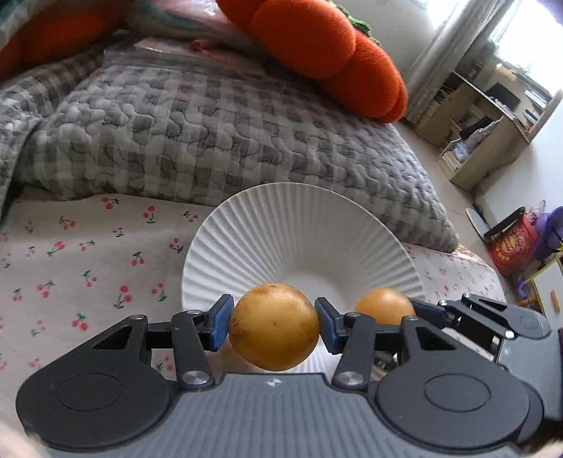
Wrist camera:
depth at the white ribbed plate at pixel x=299, y=225 (inches) = 9.2
the grey checked quilt at pixel x=211, y=134 range from camera (inches) = 8.4
closer to camera (the yellow-orange round fruit at pixel x=274, y=327 vs pixel x=251, y=284) = yellow-orange round fruit at pixel x=274, y=327
range the yellow-orange round fruit at pixel x=274, y=327 to the white ribbed plate at pixel x=299, y=225 (inches) = 5.0
larger camera distance pixel x=292, y=350 or pixel x=277, y=402 = pixel x=292, y=350
pixel x=292, y=350 / the grey checked quilt at pixel x=211, y=134 distance (inches) = 7.3
which farther pixel x=146, y=63 vs pixel x=115, y=330 = pixel x=146, y=63
pixel x=120, y=345 camera depth (inches) = 3.1
